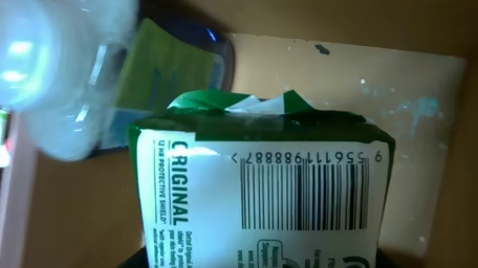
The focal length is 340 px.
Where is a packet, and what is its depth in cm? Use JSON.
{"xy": [262, 172], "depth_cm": 6.4}
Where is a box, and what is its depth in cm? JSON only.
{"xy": [472, 8], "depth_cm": 11.9}
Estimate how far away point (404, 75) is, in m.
0.192
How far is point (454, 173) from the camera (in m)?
0.164
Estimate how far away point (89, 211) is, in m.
0.199
